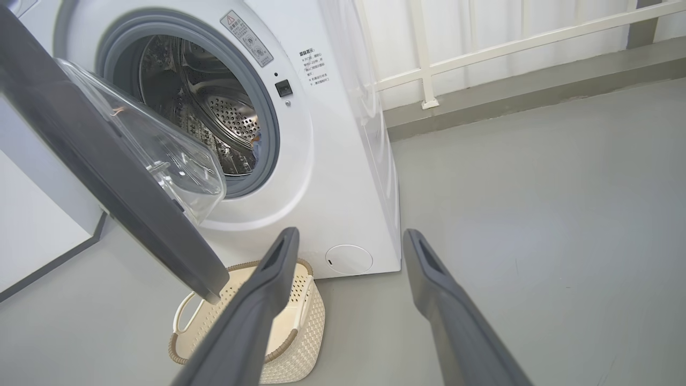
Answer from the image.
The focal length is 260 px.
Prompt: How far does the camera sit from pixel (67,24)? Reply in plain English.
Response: I'd say 0.366 m.

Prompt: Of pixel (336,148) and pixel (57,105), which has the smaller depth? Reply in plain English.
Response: Pixel (57,105) is closer to the camera.

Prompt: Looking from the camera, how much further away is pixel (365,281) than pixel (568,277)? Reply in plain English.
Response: Around 0.140 m deeper.

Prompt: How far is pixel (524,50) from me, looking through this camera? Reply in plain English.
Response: It's roughly 0.952 m from the lens.

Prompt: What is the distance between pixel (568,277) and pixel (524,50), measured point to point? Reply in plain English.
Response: That's roughly 0.889 m.

